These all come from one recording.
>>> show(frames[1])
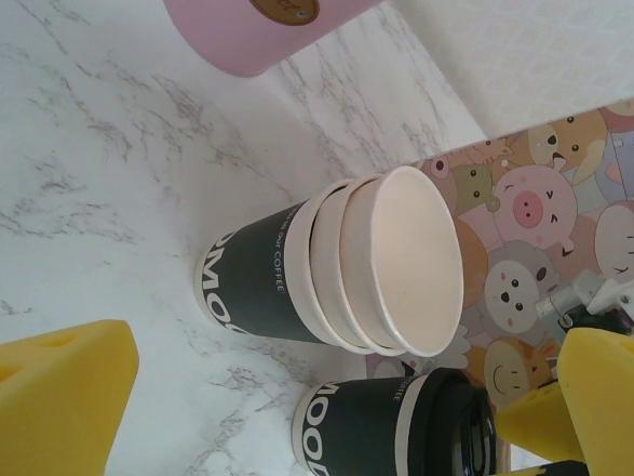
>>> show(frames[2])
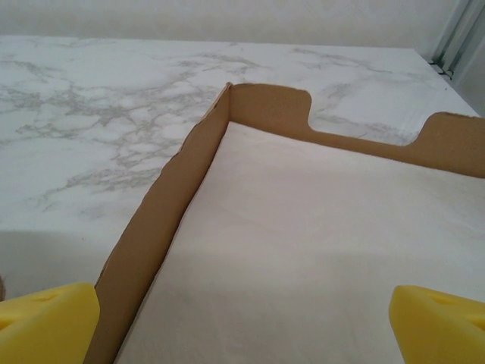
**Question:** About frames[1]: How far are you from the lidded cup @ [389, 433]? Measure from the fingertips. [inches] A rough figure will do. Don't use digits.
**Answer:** Seven inches.

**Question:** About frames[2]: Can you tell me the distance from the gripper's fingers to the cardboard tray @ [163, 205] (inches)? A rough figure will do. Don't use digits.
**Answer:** Three inches.

